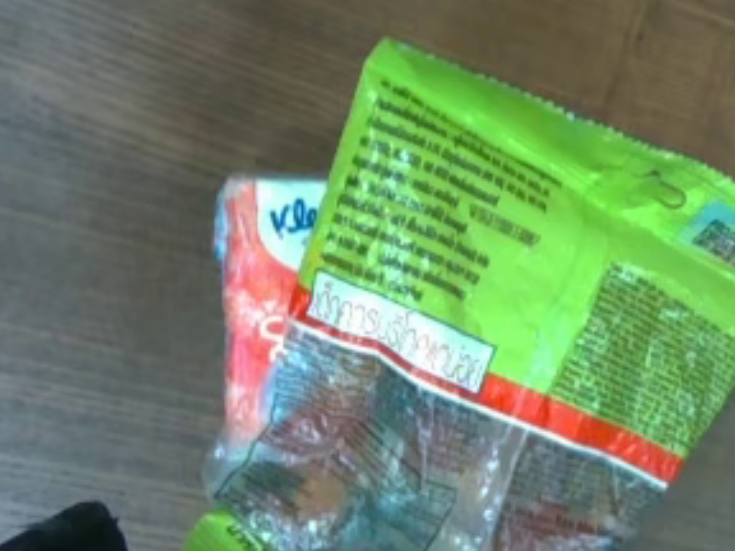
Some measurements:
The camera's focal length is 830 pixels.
Measured in 3D, the distance from point (x=611, y=422) to the red-and-white packet at (x=256, y=294) is 100 millimeters.
The camera is separated from point (x=108, y=113) by 254 millimeters.
Measured in 3D, the distance from point (x=42, y=200) to point (x=292, y=274) is 79 millimeters.
As far as I can tell, the red-and-white packet at (x=256, y=294) is 228 millimeters from the camera.
